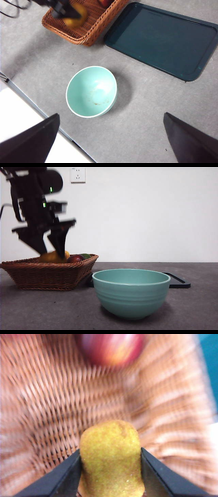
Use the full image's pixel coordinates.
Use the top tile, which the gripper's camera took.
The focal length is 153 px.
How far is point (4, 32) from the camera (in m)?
0.60
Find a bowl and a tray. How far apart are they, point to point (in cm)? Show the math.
Bowl: pixel (91, 91), depth ≈ 39.7 cm
Tray: pixel (163, 40), depth ≈ 39.2 cm
Offset in the image plane ≈ 22.8 cm
Depth offset = 39.7 - 39.2 = 0.5 cm
Distance = √(offset in the image plane² + depth offset²) = √(22.8² + 0.5²) = 22.8 cm
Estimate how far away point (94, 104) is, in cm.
38.1
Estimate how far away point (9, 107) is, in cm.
45.0
